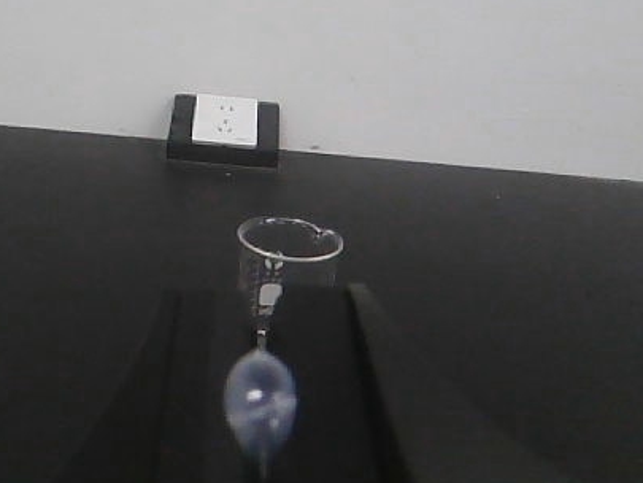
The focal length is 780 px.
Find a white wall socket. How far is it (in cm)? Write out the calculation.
Pixel: (224, 119)
Edge pixels: (192, 118), (256, 122)
Span in pixels = √((256 − 192)² + (122 − 118)²) = 64 px
True span ≈ 8.3 cm
Distance from the camera = focal length × true span ÷ span in pixels = 780 × 8.3 ÷ 64 = 101.2 cm
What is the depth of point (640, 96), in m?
1.074
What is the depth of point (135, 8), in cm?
103.4
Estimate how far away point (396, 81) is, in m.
1.064
